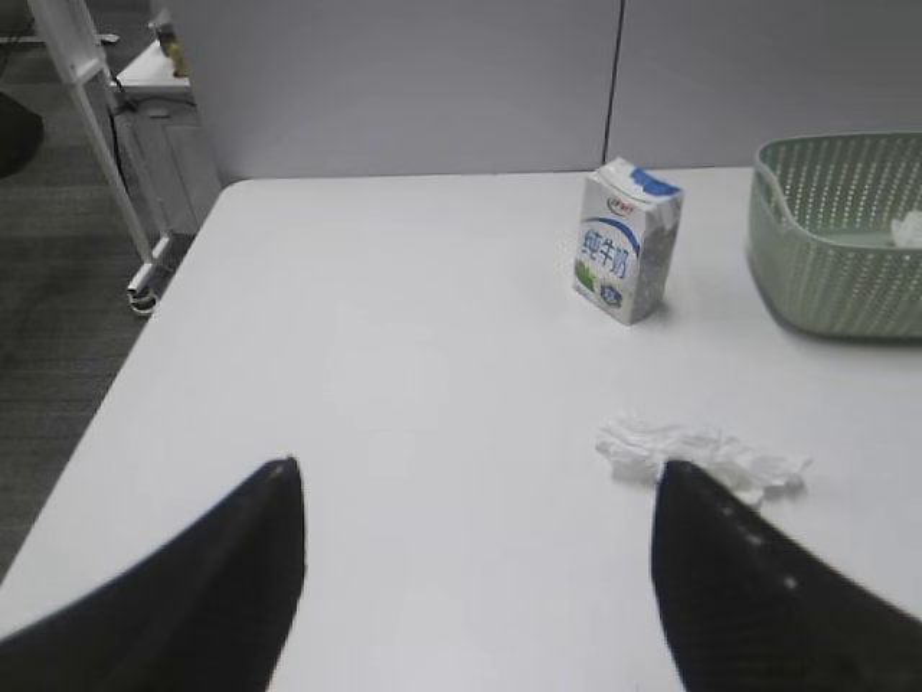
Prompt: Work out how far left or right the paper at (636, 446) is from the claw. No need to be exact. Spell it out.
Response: right by ten centimetres

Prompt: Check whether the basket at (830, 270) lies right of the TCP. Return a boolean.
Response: true

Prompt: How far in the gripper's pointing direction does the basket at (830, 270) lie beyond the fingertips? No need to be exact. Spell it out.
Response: thirty-five centimetres

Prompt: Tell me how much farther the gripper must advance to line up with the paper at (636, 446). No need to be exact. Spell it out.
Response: twenty-eight centimetres

